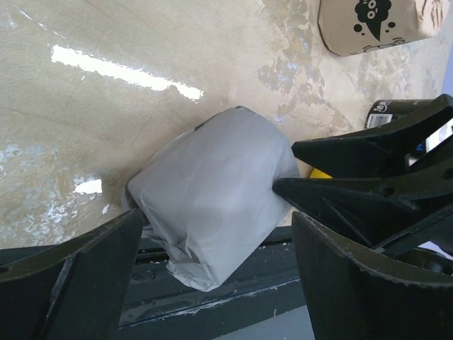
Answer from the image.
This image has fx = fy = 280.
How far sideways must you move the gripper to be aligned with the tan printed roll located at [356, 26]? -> Close to 158 millimeters right.
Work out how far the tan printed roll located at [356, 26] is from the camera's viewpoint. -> The camera is 321 millimeters from the tan printed roll located at [356, 26].
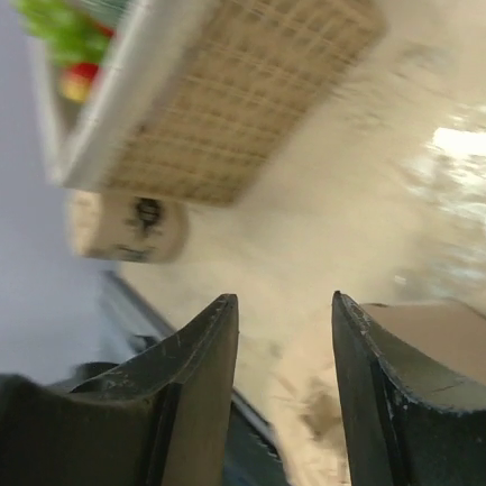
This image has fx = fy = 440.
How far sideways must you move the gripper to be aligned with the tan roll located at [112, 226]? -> Close to 199 millimeters left.
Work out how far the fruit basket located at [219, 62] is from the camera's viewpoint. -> The camera is 317 millimeters from the fruit basket located at [219, 62].
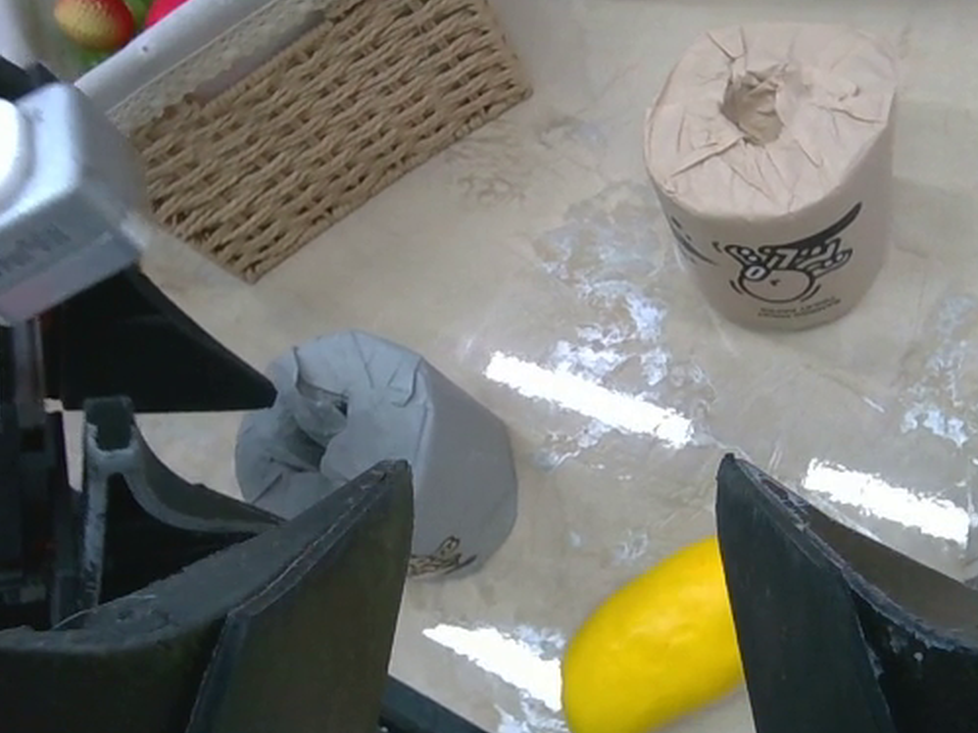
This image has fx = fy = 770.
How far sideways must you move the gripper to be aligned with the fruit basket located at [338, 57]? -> Close to 130 millimeters left.
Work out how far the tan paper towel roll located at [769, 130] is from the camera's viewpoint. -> The camera is 318 millimeters from the tan paper towel roll located at [769, 130].
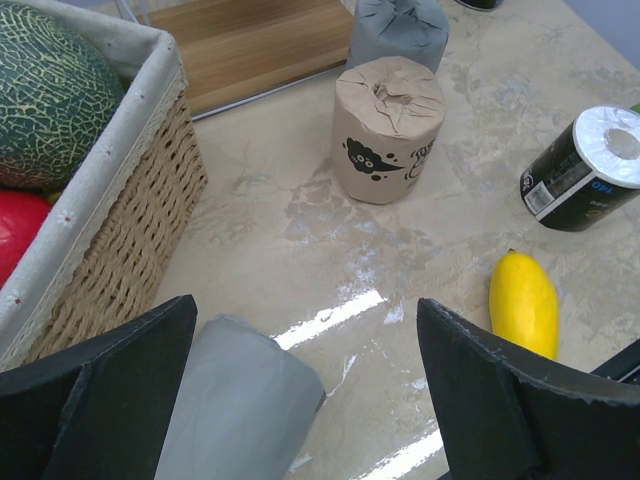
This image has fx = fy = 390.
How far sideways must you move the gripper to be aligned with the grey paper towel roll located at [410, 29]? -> Close to 98 millimeters right.
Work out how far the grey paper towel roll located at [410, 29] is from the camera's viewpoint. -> The camera is 403 millimeters from the grey paper towel roll located at [410, 29].
